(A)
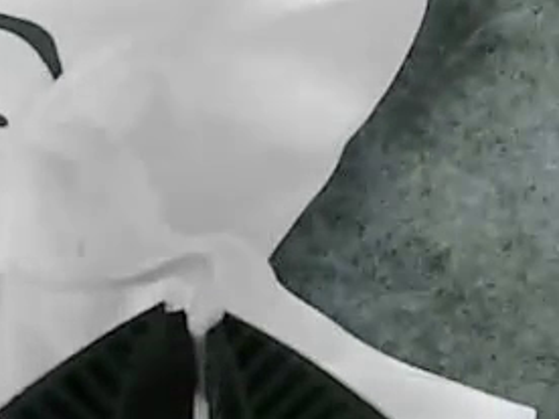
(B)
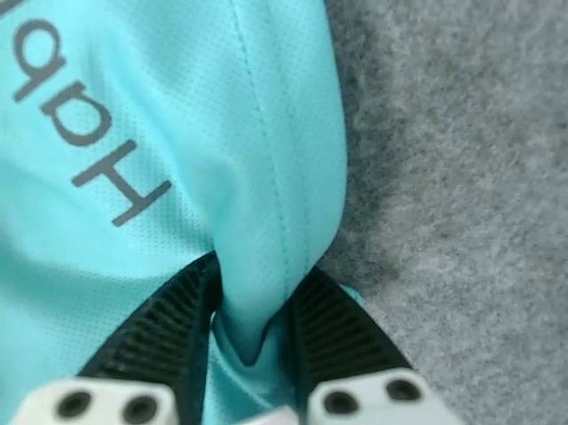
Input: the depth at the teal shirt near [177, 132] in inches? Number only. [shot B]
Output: 3.9
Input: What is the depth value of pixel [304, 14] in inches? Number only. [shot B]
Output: 3.5
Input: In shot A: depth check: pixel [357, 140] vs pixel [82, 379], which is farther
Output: pixel [357, 140]
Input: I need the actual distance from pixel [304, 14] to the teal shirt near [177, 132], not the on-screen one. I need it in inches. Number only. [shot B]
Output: 1.6
